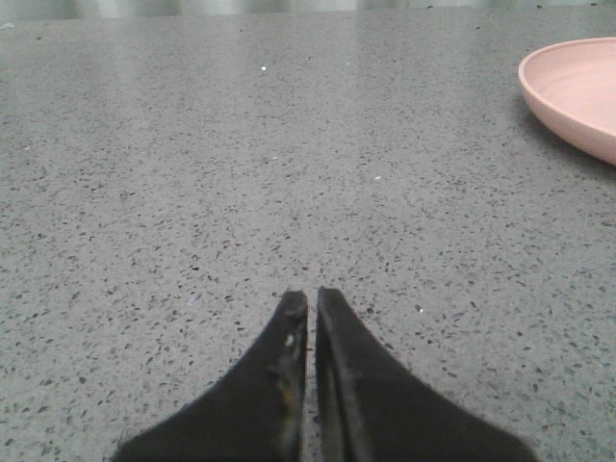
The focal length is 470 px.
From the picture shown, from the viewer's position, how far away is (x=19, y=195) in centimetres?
25.3

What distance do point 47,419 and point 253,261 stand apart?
90 mm

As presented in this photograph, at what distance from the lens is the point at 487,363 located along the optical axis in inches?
6.21

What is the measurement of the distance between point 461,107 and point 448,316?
0.199m

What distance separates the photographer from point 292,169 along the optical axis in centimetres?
26.7

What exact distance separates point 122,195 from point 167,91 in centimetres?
15.3

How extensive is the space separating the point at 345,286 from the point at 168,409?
78mm

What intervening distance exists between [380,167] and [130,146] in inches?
6.12

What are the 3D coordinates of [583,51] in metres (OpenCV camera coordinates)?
(0.199, -0.116, 0.347)

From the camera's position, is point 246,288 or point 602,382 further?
point 246,288

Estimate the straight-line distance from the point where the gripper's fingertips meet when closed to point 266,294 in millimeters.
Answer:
72

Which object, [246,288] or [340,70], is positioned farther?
[340,70]

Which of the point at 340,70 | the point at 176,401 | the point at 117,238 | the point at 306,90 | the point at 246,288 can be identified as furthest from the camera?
the point at 340,70

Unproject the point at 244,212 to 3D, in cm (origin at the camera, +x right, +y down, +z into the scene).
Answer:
(-3.1, 0.0, 23.4)

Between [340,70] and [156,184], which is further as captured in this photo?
[340,70]

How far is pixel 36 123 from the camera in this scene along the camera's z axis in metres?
0.332

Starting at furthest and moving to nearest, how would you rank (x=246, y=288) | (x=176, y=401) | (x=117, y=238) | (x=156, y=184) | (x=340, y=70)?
(x=340, y=70) > (x=156, y=184) > (x=117, y=238) > (x=246, y=288) > (x=176, y=401)

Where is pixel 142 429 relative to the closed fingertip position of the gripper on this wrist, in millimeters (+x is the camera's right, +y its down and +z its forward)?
(-49, 32, 26)

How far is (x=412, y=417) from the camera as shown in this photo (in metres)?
0.060

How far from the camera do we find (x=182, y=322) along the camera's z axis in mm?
176

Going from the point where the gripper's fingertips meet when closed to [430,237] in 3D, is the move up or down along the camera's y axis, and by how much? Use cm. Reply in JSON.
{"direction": "up", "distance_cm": 2.2}

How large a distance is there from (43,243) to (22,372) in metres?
0.075

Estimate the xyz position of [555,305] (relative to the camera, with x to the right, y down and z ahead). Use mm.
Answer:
(91, 35, 177)

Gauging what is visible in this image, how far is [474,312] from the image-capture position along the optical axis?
0.577 feet

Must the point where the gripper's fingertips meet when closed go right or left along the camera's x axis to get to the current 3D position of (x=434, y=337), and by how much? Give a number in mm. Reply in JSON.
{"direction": "right", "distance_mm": 45}

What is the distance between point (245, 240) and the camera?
0.215 m

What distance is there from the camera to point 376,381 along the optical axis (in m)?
0.071
